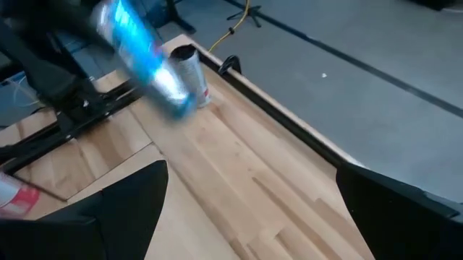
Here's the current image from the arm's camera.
What advance is still needed to bring the fingertips level with the blue-tabbed can @ (121, 28) (cm)? A rough figure will do.

14cm

Tell me whether the blue-tabbed can @ (121, 28) is left or right of the end effector.

left

Please tell me how far I should go up or down in the gripper's frame to center on the blue-tabbed can @ (121, 28). Answer in cm. A rough figure will do.

up 7cm

